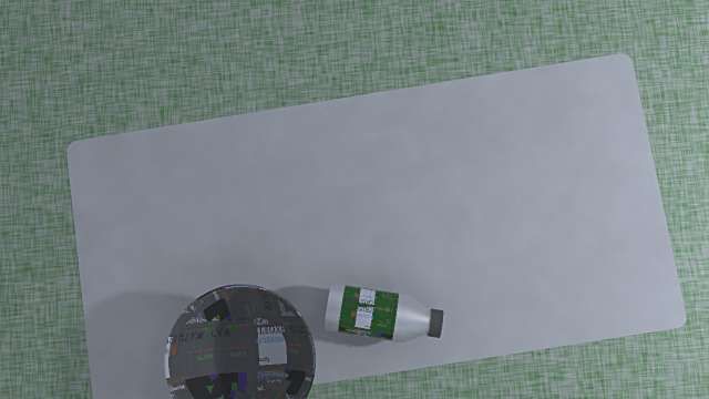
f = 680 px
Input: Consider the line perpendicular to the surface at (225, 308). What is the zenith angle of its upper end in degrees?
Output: 54°
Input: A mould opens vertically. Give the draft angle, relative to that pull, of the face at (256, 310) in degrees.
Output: 39°
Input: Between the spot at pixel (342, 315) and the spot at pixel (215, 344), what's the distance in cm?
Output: 16 cm
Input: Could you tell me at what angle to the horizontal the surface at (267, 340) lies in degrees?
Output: 0°
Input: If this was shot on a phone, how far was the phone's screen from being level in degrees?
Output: 7°
